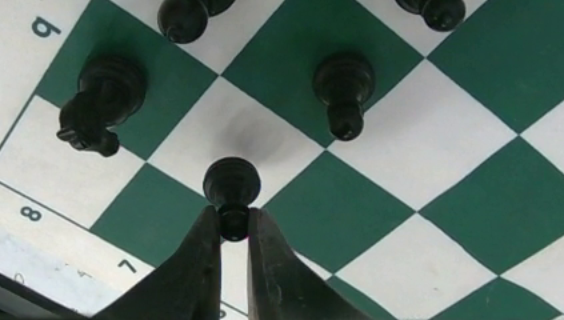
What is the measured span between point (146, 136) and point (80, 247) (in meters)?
0.05

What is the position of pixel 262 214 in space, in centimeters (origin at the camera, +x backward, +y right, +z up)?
(-13.2, -0.5, -1.2)

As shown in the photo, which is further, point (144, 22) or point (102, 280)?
point (102, 280)

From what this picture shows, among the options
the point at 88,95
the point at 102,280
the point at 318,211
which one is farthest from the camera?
the point at 102,280

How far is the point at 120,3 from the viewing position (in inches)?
5.40

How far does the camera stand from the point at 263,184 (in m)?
0.17

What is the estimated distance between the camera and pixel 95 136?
129 mm

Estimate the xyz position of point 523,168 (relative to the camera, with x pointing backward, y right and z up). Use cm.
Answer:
(-16.8, 6.8, -0.2)

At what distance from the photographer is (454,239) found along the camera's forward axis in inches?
7.27

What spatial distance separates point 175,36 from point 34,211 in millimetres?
102

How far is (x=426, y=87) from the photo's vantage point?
0.497ft

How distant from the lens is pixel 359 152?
165 mm

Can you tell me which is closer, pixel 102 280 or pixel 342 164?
pixel 342 164

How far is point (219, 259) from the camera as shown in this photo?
103 millimetres

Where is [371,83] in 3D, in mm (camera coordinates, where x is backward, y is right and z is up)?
(-145, 22, 19)

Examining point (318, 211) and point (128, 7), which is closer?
point (128, 7)

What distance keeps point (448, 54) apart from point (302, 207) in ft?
0.21

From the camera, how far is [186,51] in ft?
0.48

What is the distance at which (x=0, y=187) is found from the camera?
17.4 centimetres

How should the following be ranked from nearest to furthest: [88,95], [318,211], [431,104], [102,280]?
[88,95] → [431,104] → [318,211] → [102,280]

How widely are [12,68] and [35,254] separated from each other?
75 mm

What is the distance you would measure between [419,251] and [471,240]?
0.053ft

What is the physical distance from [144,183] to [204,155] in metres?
0.02
